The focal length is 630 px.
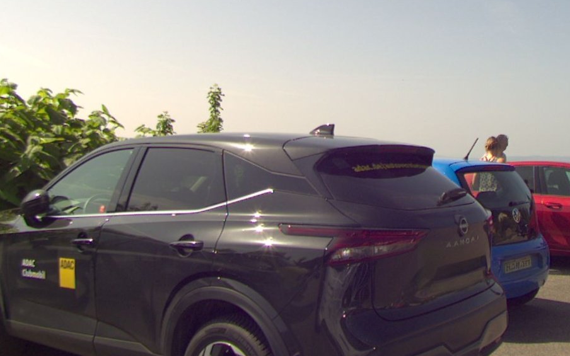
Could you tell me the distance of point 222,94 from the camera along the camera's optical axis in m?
14.9

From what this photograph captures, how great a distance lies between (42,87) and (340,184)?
6536mm

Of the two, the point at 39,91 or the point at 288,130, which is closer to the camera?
the point at 288,130

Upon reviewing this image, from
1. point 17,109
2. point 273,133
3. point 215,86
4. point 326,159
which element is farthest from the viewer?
point 215,86

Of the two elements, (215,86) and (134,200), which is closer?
(134,200)

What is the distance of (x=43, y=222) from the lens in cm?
430

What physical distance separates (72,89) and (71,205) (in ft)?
12.6

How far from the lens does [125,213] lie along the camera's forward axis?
383 cm

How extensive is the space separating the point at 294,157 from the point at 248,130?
0.70 metres

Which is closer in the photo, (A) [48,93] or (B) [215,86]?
(A) [48,93]

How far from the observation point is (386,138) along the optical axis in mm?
3378

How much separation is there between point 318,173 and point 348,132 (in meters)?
0.83

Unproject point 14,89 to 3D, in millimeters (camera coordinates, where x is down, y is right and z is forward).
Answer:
(-961, -3008, 7079)

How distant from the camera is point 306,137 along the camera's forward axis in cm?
331

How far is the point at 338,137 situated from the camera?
3344 mm

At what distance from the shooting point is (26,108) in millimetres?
7549

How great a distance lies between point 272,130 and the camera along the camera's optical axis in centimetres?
379

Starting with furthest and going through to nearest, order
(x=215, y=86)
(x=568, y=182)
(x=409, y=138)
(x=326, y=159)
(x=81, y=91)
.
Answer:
(x=215, y=86) > (x=568, y=182) > (x=81, y=91) > (x=409, y=138) > (x=326, y=159)

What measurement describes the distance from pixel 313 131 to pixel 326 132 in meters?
0.17

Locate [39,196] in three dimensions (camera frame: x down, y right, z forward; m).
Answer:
(0.11, -1.63, 4.26)

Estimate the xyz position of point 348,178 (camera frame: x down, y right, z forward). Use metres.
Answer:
(0.00, 0.31, 3.00)

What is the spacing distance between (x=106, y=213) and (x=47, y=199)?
0.60 meters

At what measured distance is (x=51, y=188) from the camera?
4.45 metres
